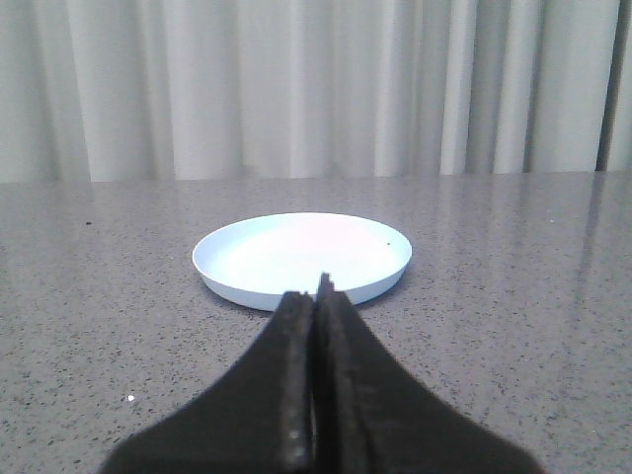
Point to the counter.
(513, 326)
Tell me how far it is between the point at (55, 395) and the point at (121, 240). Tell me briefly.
The distance from the point at (55, 395) to the point at (121, 240) is 25.3 cm.
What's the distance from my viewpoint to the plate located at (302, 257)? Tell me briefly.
In camera coordinates, the plate located at (302, 257) has a depth of 44.6 cm.
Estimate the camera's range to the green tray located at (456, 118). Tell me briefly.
I don't see the green tray anywhere in the frame.
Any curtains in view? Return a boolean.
True
